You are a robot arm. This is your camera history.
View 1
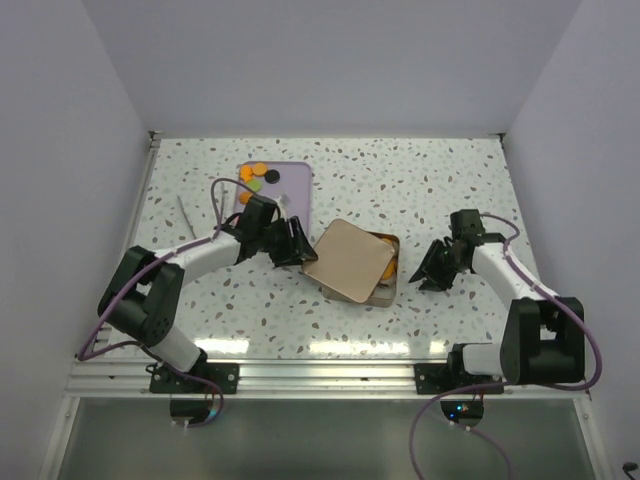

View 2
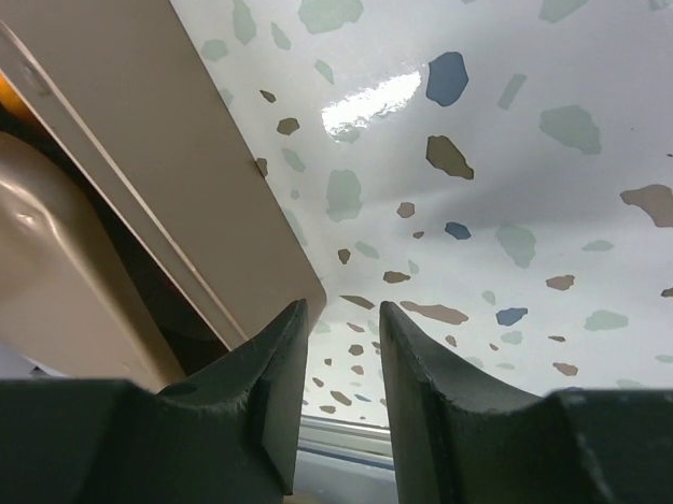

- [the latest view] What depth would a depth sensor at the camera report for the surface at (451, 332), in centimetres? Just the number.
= 20.0
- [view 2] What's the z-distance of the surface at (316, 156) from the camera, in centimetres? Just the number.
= 16.1
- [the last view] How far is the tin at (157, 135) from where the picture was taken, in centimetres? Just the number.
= 13.9
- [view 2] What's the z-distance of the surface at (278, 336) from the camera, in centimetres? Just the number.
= 10.5
